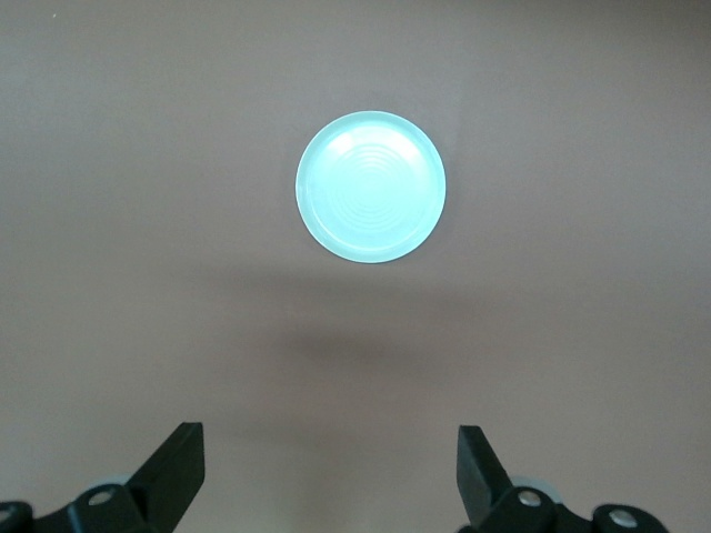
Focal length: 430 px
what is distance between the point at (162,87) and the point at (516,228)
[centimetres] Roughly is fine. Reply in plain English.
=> The distance from the point at (162,87) to the point at (516,228) is 48 cm.
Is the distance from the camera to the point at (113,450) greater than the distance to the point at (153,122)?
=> Yes.
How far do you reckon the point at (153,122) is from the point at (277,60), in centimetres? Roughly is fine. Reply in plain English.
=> Between the point at (153,122) and the point at (277,60), the distance is 17 cm.
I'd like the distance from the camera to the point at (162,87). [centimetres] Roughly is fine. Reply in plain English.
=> From where the picture was taken, the point at (162,87) is about 53 cm away.
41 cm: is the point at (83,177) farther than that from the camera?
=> Yes.
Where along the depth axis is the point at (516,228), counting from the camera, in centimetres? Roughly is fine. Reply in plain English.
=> In this image, the depth of the point at (516,228) is roughly 55 cm.
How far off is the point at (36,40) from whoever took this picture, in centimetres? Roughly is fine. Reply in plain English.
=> The point at (36,40) is at a depth of 52 cm.
